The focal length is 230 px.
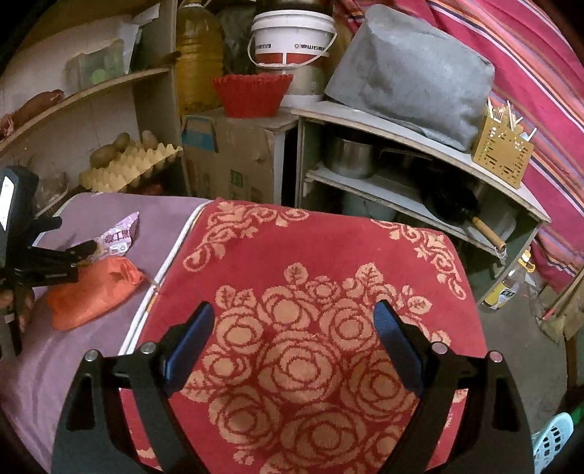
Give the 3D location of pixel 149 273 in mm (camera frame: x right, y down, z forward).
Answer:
(-148, 35, 196)

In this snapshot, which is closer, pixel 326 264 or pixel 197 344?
pixel 197 344

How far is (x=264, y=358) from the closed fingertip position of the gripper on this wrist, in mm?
63

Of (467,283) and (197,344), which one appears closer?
(197,344)

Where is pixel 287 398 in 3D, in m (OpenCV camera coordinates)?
(-0.004, 0.114, 0.131)

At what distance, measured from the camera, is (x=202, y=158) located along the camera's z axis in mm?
596

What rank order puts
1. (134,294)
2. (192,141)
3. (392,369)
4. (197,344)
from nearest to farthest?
1. (197,344)
2. (392,369)
3. (134,294)
4. (192,141)

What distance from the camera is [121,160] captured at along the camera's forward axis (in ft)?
1.691

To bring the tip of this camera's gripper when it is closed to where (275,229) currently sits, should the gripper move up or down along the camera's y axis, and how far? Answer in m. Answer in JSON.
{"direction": "up", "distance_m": 0.047}

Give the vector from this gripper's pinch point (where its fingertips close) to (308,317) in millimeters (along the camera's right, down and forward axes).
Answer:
(12, 29, 52)

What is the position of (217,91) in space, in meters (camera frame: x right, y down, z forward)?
(-0.211, -0.415, 0.504)

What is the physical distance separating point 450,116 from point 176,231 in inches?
24.77

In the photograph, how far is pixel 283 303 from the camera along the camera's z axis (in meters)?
0.189

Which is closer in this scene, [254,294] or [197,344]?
[197,344]

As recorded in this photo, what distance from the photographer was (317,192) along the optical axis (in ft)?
2.359

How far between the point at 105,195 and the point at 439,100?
750 mm

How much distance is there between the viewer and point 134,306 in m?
0.168

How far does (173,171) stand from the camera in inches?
26.00

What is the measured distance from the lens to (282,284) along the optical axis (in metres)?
0.204

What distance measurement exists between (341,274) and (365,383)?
10.8 centimetres

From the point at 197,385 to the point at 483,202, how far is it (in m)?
0.813

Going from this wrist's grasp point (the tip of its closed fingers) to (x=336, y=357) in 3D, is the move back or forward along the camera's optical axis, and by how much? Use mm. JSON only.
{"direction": "forward", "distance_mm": 26}

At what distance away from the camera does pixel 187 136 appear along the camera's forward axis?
57.5 centimetres

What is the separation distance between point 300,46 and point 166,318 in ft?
2.563

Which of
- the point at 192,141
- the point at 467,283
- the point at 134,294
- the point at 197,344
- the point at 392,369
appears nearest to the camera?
the point at 197,344

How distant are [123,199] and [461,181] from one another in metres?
0.895

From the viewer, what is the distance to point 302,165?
0.616 metres
